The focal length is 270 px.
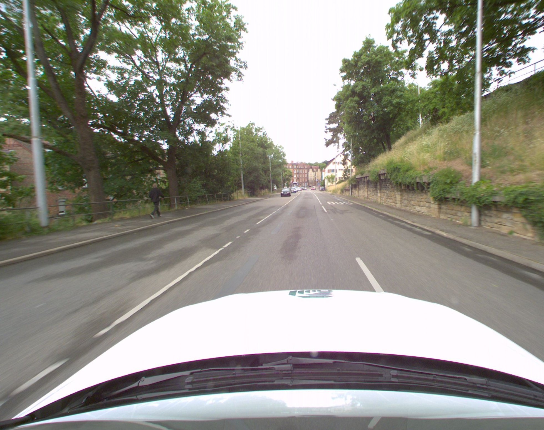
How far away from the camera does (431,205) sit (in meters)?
11.8

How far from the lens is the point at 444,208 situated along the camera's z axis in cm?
1079

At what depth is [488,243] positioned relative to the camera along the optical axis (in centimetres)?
622

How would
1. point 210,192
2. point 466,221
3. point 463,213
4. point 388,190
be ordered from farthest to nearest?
point 210,192, point 388,190, point 463,213, point 466,221

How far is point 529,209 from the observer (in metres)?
6.01

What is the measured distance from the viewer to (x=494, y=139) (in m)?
10.8

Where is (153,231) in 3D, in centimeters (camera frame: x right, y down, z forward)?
(-433, 55, 1083)

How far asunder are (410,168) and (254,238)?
11.0 m

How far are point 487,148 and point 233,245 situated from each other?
10789 mm

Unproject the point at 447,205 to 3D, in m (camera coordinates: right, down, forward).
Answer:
(7.41, -0.39, 10.55)

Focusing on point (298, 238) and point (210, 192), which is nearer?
point (298, 238)

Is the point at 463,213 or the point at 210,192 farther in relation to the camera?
the point at 210,192

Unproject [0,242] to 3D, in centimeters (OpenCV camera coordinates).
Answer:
(-747, 67, 875)

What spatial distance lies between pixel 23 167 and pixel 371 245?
43958mm

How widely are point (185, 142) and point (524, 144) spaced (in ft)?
69.3

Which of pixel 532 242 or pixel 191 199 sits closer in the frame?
pixel 532 242

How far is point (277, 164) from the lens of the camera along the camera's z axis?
75.2m

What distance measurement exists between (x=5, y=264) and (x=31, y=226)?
3.75m

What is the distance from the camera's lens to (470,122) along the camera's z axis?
1320 cm

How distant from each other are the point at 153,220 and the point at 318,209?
9635mm

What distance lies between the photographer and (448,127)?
16519mm

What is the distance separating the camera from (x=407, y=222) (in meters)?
11.0

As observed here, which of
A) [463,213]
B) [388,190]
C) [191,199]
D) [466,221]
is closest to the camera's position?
[466,221]
